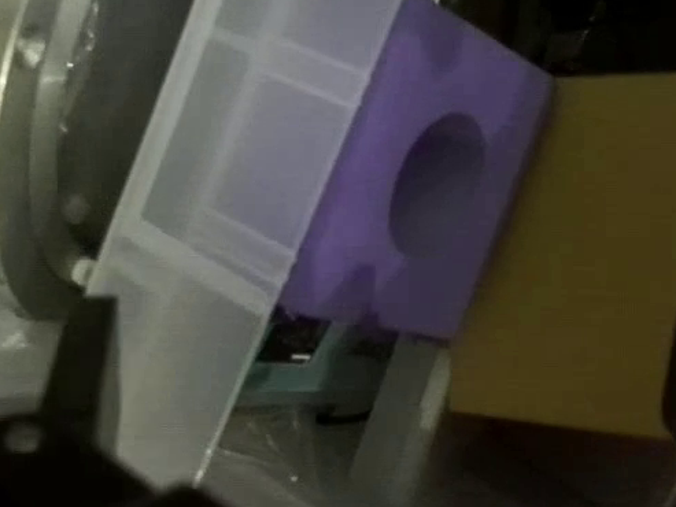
Roughly how far is the brown cardboard box near (662, 239) from the purple block near (432, 173) in the actual scene? Report lengths in millimeters.

Roughly 70mm.

Which is farther from the spot the photo was taken from, the spot at (518, 503) or the purple block near (432, 173)?

The spot at (518, 503).

What's the distance to the brown cardboard box near (662, 239) from the camera position? Report lengths in millimeters.

Roughly 280mm.

Tell me the distance from the viewpoint to the spot at (669, 466). Report lengths in millimeters.

Roughly 411mm.

What is the distance between the camera and the spot at (154, 465)? Report lengths in millimeters.

Roughly 232mm.

